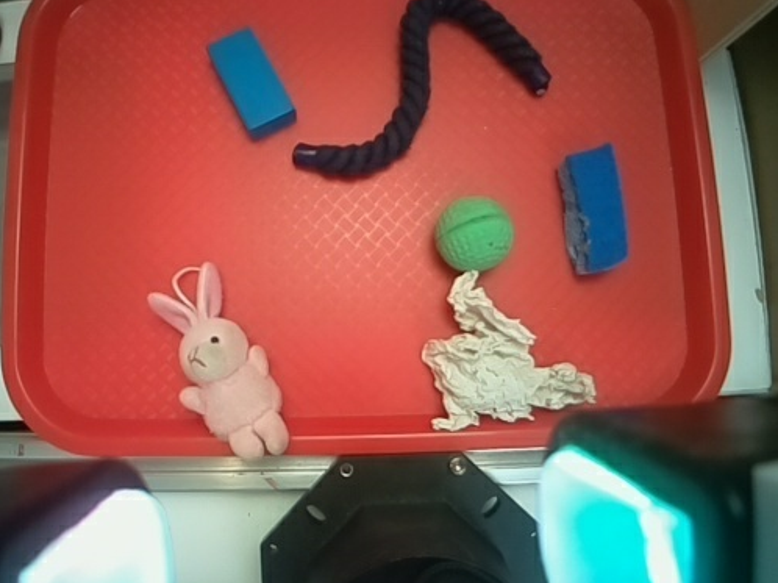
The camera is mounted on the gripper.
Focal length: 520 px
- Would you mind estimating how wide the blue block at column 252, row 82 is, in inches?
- Just about 1.1 inches.
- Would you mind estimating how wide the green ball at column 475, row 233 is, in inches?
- Just about 1.6 inches.
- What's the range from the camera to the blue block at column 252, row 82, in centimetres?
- 28.5 centimetres, roughly.
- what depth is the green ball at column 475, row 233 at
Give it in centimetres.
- Somewhere near 26.0 centimetres.
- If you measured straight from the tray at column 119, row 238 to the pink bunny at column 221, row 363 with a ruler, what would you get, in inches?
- About 4.0 inches, straight-line.
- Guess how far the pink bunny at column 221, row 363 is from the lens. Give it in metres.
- It's 0.250 metres away.
